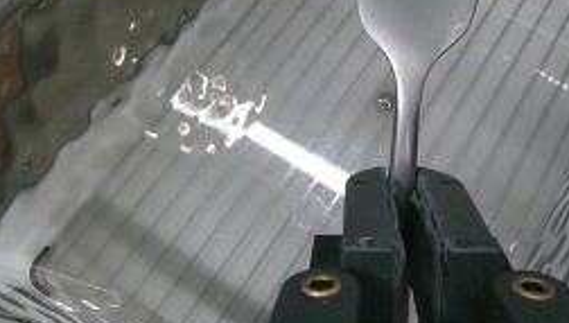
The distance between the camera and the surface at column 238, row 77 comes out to 0.208m.
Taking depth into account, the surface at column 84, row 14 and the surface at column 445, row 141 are 0.137m apart.
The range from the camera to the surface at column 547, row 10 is 0.204m.
